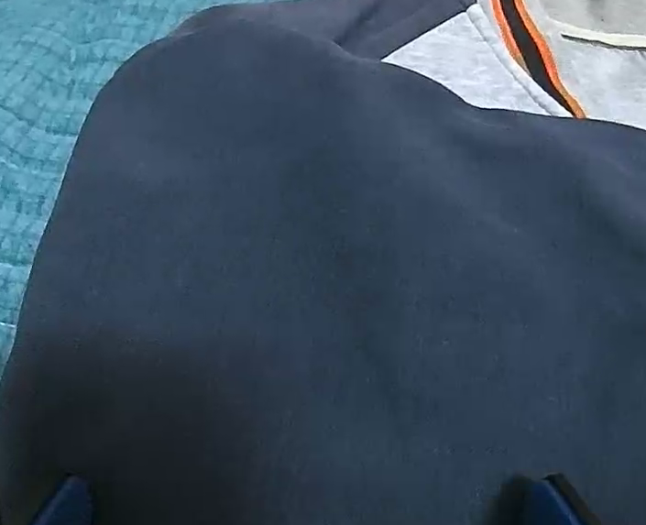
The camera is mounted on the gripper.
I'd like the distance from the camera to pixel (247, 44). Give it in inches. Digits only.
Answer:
7.2
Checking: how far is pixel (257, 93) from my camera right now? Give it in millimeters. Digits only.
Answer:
174
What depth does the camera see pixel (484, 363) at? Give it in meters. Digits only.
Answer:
0.121
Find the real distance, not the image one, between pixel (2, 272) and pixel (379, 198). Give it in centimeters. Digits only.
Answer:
10.9
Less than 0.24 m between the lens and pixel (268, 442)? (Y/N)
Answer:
Y
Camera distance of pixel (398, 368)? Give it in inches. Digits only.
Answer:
4.7
